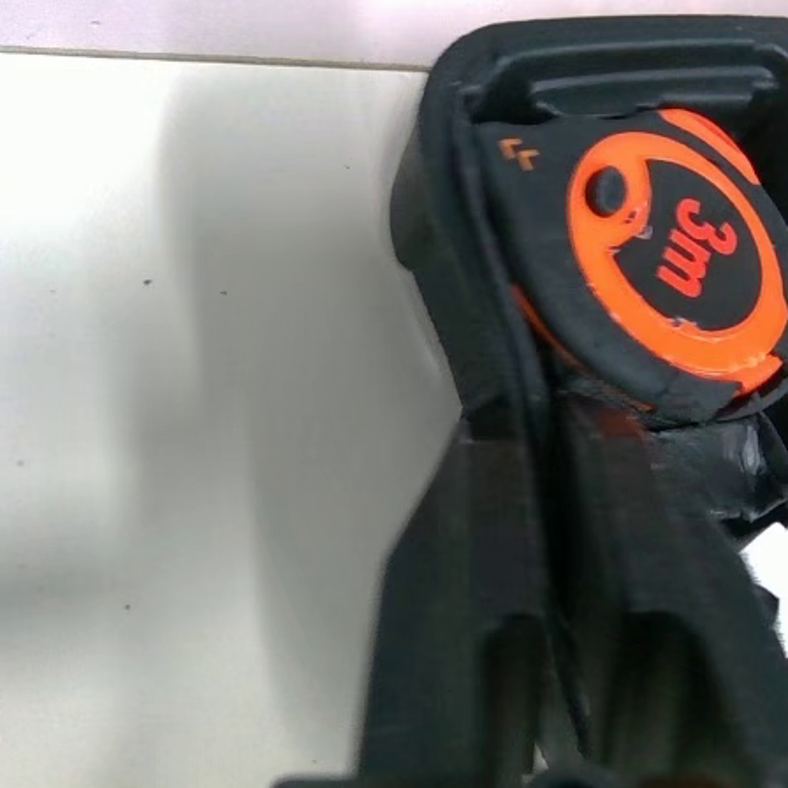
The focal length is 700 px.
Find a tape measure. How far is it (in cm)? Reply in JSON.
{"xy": [649, 252], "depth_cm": 10.3}
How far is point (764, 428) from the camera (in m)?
0.108
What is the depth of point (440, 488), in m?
0.075
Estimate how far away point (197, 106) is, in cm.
12.4
